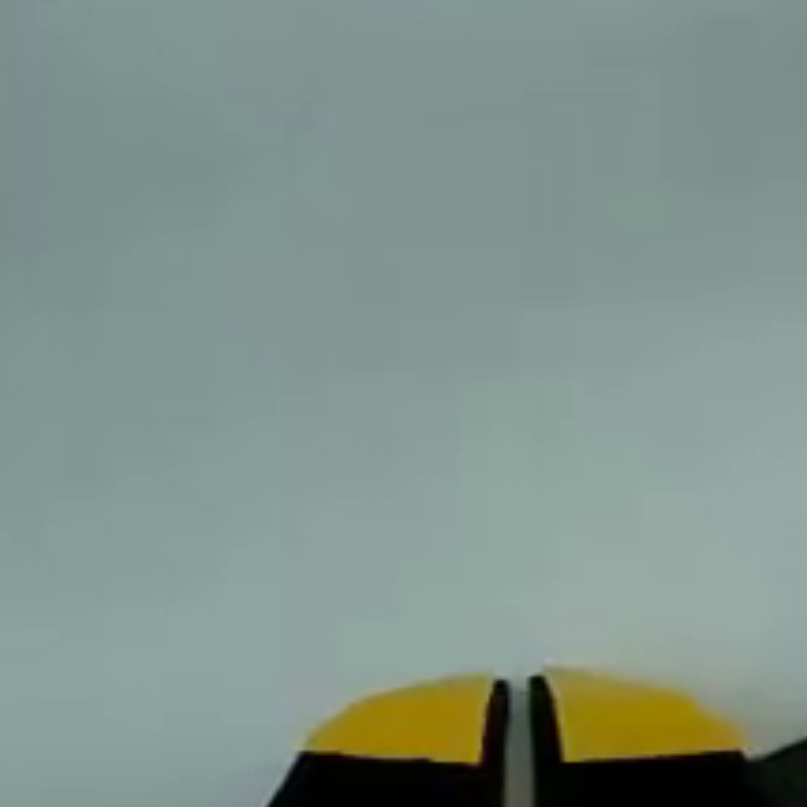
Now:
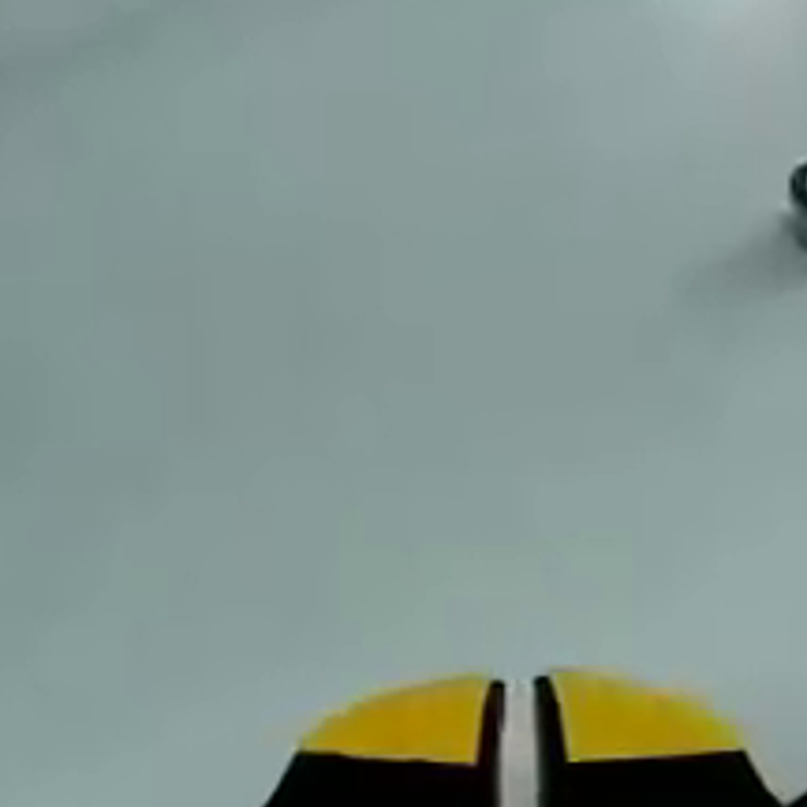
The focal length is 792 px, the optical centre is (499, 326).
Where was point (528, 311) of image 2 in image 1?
[718, 42]
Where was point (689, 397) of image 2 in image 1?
out of view
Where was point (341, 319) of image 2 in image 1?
[495, 37]
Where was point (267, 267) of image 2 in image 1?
out of view
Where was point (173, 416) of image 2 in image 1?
[289, 143]
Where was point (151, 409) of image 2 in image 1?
[263, 135]
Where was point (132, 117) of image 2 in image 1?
out of view
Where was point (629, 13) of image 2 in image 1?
out of view
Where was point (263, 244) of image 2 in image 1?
out of view
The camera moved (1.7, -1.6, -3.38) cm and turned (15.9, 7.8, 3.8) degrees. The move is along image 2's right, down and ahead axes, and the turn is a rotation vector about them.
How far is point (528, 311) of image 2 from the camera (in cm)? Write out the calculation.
In image 1: (718, 42)
Lens distortion: too large to triangulate
Depth ≈ 24.2 cm
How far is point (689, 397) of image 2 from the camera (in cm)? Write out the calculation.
In image 1: out of view, so can't triangulate
Depth ≈ 21.5 cm
